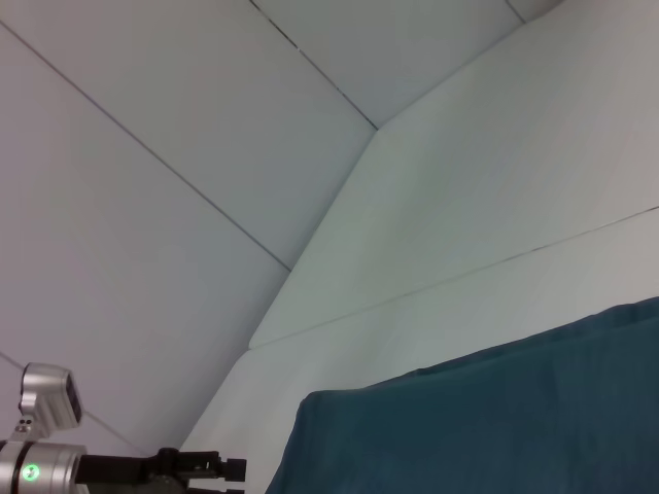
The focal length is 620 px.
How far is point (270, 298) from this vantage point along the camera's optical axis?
1.142 m

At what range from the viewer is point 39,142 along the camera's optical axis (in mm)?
984

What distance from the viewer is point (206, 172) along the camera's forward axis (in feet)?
3.703

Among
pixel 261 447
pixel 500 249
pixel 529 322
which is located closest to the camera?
pixel 529 322

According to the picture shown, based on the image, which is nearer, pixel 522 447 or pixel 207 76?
pixel 522 447

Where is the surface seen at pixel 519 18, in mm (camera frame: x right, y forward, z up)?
(303, 1040, 384)

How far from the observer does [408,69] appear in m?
1.216

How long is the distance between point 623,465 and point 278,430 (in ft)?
1.447

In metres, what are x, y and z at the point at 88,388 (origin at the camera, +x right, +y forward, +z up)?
(-0.374, 0.951, -0.209)

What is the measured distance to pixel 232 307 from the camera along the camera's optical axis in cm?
109.8

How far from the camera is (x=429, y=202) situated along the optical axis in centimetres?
83.1

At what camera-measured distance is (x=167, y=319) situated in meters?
1.033

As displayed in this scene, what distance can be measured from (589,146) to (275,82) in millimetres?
769

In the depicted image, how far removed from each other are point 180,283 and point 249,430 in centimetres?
36.4

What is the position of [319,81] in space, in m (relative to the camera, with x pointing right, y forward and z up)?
(-0.033, 1.302, 0.351)

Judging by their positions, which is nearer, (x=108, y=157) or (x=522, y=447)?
(x=522, y=447)

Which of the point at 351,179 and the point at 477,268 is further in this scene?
the point at 351,179

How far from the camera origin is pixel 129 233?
103.1cm

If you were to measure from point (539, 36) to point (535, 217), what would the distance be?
48.4 centimetres

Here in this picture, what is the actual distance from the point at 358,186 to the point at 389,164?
0.278 feet

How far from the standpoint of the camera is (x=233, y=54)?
3.942ft

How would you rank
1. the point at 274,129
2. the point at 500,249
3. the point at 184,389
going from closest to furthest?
the point at 500,249
the point at 184,389
the point at 274,129

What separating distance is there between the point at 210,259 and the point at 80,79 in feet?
1.192
